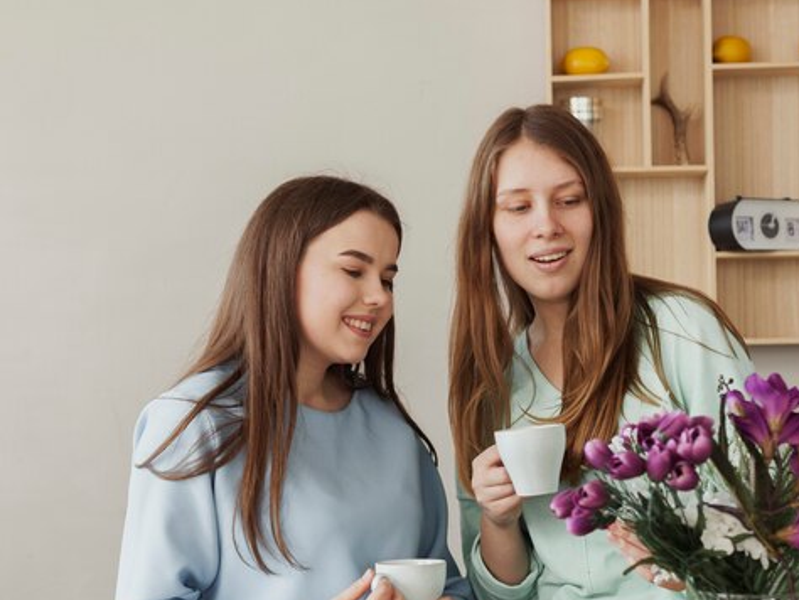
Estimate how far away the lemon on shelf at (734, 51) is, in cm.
327.7
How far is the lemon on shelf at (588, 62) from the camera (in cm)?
326.0
